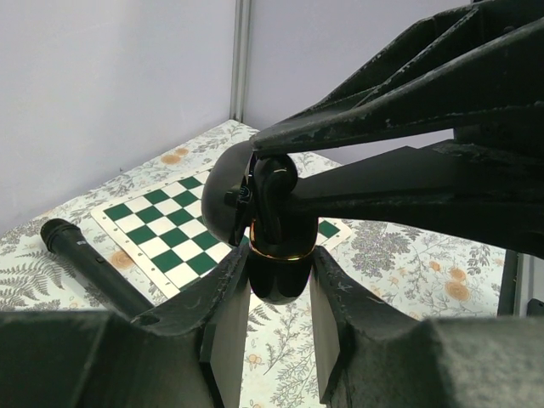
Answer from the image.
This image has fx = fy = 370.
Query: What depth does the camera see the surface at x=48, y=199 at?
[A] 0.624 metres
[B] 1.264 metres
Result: [A] 0.624 metres
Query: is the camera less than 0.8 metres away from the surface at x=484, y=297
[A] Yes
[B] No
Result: [A] Yes
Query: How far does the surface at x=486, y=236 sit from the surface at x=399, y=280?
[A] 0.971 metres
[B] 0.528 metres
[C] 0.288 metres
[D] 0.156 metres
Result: [B] 0.528 metres
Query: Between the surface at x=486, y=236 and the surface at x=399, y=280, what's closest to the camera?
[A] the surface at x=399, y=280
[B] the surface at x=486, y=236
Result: [B] the surface at x=486, y=236
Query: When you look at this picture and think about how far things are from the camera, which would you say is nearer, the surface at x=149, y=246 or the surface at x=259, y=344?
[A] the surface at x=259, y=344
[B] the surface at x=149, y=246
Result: [A] the surface at x=259, y=344
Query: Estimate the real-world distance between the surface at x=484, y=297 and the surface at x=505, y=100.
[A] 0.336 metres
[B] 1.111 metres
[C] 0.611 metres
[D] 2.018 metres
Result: [C] 0.611 metres
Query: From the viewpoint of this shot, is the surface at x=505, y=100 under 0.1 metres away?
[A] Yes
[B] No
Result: [A] Yes
